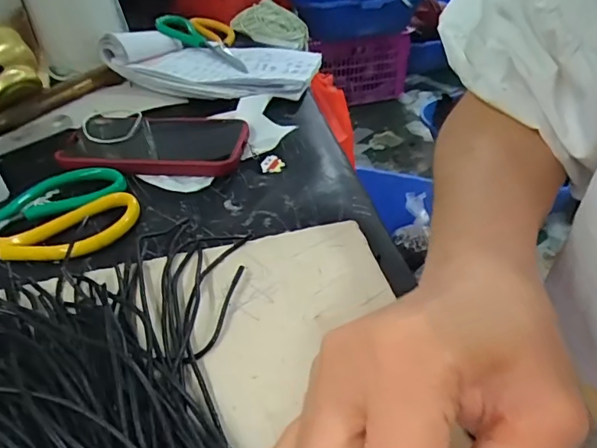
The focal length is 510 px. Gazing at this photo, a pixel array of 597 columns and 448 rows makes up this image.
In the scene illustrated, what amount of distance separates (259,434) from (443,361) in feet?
0.431

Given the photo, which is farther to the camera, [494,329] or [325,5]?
[325,5]

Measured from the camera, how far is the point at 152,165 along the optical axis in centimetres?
44.2

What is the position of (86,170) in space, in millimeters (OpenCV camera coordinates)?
(-181, -45, 435)

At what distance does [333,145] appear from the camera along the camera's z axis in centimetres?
47.3

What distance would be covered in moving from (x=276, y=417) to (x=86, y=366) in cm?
9.4

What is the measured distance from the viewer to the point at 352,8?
186.8 cm

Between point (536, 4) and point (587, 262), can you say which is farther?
point (536, 4)

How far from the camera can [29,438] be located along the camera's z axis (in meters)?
0.217

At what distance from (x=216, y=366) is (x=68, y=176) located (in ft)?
0.842

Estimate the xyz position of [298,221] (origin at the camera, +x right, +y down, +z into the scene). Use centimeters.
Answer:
(0.0, -0.2, 38.6)

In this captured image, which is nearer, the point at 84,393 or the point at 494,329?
the point at 494,329

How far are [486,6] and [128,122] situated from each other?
343 mm

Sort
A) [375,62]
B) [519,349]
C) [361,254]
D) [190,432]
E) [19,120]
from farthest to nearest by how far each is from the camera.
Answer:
[375,62]
[19,120]
[361,254]
[190,432]
[519,349]

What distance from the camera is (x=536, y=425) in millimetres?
136

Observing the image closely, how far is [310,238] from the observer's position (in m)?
0.339

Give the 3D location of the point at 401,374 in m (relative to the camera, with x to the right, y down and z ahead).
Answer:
(0.026, 0.039, 0.131)

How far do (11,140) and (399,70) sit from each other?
7.130ft

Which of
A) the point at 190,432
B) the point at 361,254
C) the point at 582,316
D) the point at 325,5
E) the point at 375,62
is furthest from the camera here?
the point at 375,62

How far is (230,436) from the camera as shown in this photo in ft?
0.770

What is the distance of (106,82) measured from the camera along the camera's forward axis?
0.583 metres

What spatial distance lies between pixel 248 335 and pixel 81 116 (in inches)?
13.47

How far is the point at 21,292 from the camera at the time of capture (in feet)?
1.016
